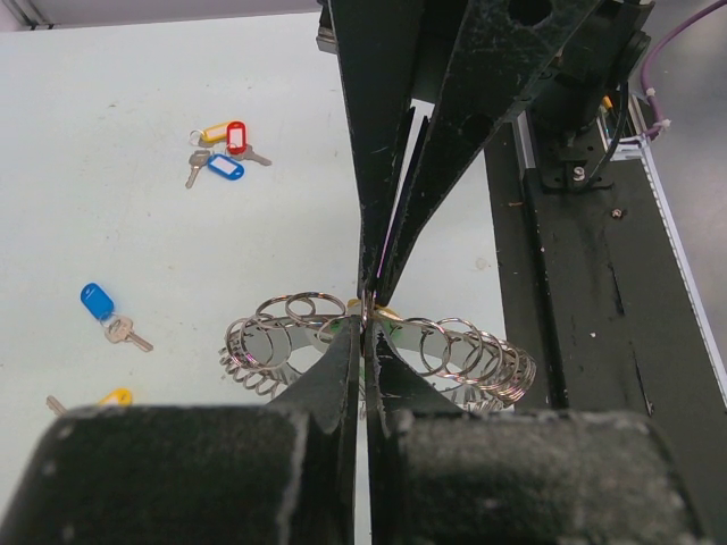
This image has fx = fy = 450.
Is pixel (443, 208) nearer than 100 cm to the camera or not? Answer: yes
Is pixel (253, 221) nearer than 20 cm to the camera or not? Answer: no
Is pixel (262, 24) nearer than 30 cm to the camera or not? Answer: no
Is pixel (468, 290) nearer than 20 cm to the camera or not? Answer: no
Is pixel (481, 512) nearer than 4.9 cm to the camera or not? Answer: yes
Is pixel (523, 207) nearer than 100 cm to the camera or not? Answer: yes
